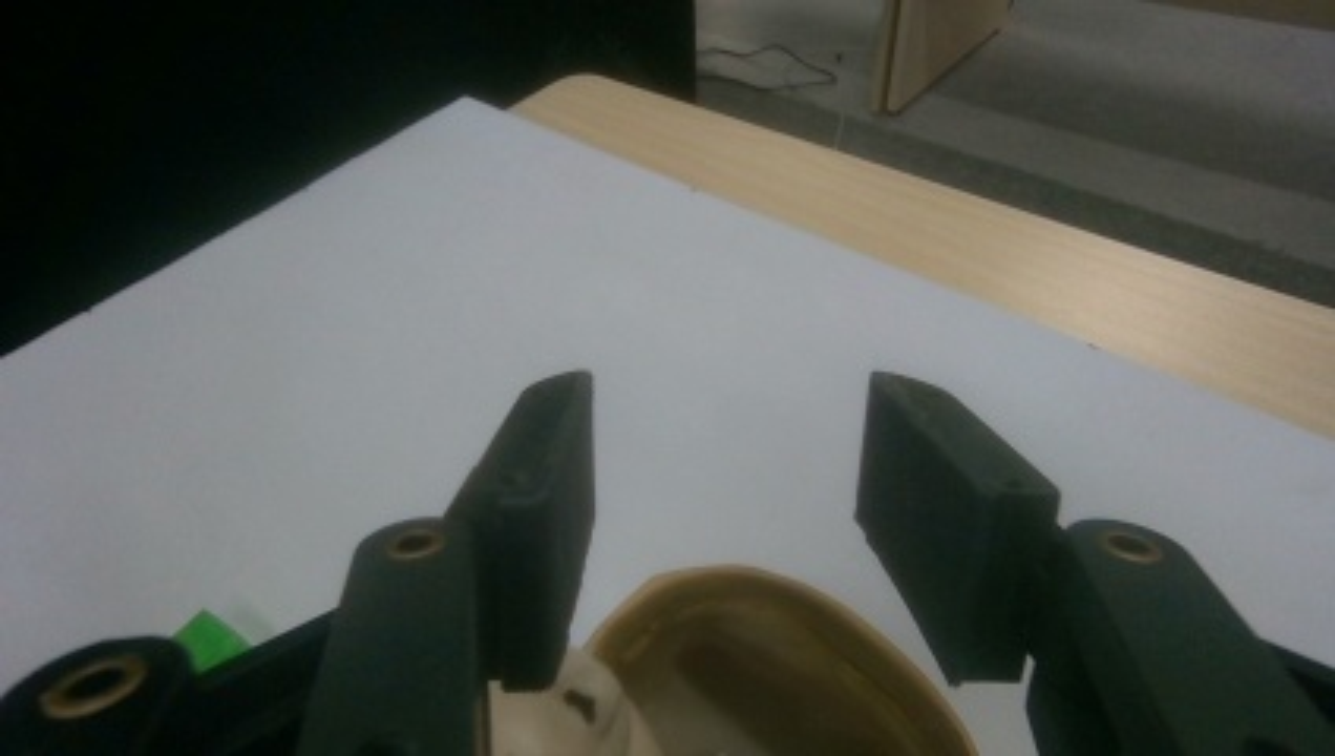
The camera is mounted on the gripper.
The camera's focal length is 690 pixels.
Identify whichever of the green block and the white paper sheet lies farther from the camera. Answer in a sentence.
Of the green block and the white paper sheet, the one farther from the camera is the white paper sheet.
